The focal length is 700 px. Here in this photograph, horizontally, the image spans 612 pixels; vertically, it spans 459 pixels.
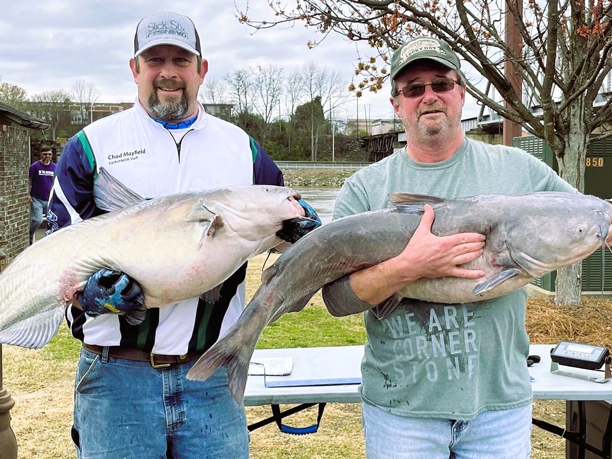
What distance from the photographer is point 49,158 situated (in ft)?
47.8

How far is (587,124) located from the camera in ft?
27.6

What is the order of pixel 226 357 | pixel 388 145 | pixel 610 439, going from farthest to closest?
pixel 388 145
pixel 610 439
pixel 226 357

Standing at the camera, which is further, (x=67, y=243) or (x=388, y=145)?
(x=388, y=145)

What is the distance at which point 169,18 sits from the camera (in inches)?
109

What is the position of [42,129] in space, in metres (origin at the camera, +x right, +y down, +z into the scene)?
(-6.33, -2.40, 17.28)

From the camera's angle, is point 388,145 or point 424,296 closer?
point 424,296

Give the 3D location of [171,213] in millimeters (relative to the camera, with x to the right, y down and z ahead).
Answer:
(-465, -57, 2457)

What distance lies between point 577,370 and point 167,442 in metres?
2.44

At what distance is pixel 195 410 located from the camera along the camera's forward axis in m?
2.77

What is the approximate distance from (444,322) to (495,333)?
0.66ft

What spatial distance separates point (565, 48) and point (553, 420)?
466cm

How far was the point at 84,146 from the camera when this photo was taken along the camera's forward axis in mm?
2776

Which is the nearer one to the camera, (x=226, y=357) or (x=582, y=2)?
(x=226, y=357)

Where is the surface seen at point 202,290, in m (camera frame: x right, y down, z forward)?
(-0.36, 0.22, 2.50)

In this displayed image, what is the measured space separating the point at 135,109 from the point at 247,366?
117cm

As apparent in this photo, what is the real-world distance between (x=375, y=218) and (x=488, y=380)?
75 centimetres

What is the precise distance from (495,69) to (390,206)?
19.3 feet

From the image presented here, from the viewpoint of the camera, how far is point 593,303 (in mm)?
8946

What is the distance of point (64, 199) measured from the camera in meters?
2.75

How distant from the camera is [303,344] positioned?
27.0ft

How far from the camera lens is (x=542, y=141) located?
1017cm

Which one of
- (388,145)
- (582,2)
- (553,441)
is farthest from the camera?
(388,145)
